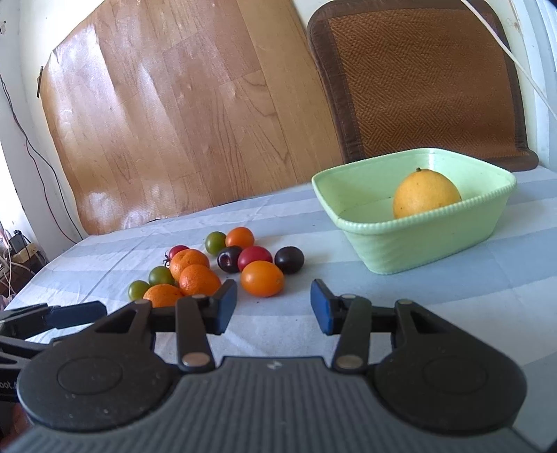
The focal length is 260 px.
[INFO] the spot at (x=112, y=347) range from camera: 53 millimeters.
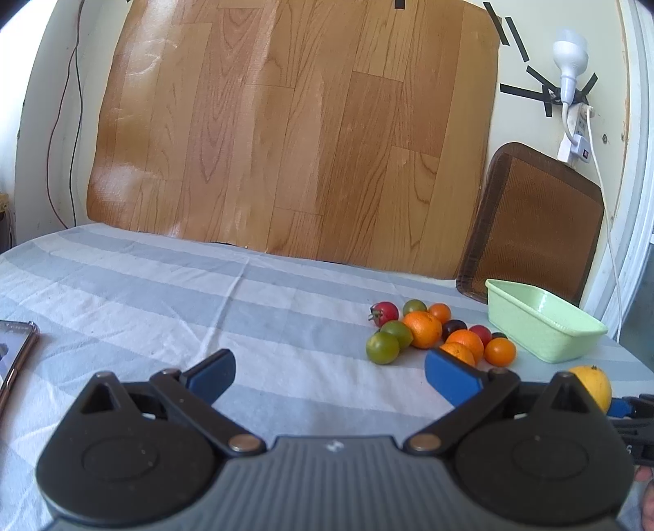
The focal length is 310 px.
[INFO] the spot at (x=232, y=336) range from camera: 244 millimeters.
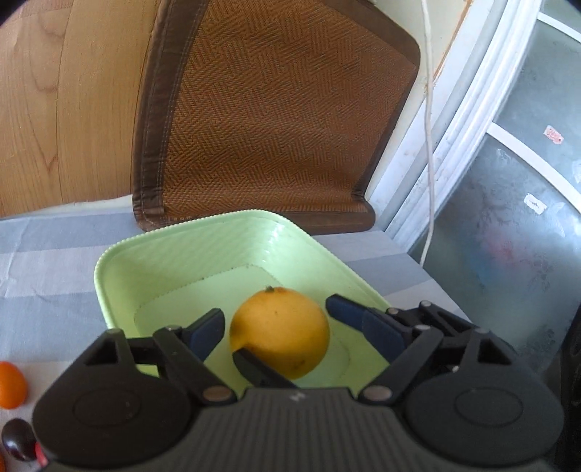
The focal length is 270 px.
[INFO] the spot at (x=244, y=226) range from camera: 246 millimeters.
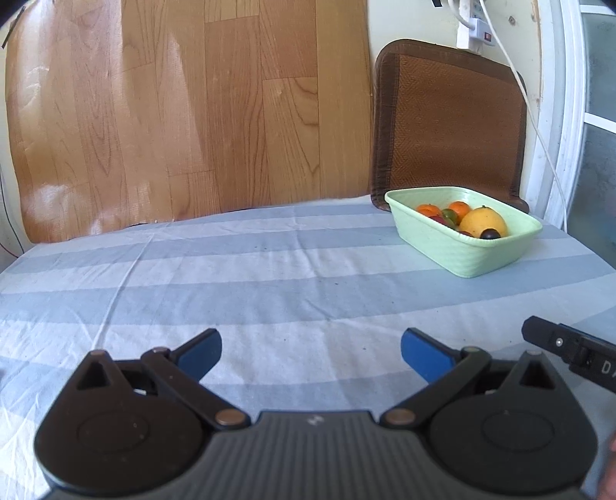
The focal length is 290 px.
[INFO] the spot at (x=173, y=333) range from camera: 218 millimeters.
